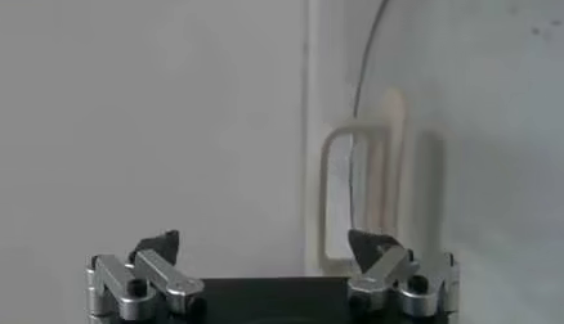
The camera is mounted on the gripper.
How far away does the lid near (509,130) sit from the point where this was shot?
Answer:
182 mm
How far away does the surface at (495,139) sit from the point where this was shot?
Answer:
190 mm
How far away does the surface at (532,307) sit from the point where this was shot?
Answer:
175 mm
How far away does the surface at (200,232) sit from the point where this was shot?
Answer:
622 mm
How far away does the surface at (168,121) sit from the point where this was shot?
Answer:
595 mm
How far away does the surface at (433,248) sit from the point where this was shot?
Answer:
241 mm
